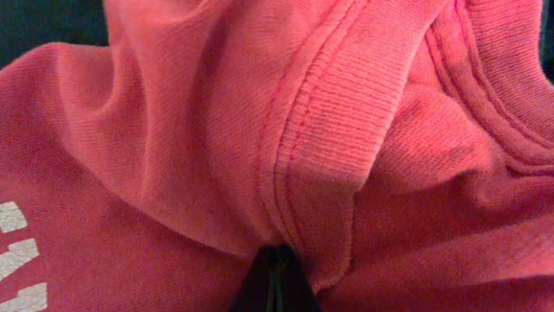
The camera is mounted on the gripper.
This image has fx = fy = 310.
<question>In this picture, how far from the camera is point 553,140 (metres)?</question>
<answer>Looks like 0.090 m.</answer>
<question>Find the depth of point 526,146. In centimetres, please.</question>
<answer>Around 9.0 cm.</answer>
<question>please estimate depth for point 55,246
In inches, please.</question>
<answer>Looks like 3.6 in.</answer>
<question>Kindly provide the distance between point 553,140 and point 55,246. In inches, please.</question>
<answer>I'd say 5.9 in.</answer>
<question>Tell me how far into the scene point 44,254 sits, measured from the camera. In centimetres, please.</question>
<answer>9.1 cm from the camera.</answer>
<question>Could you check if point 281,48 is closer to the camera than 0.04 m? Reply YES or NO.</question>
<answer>NO.</answer>
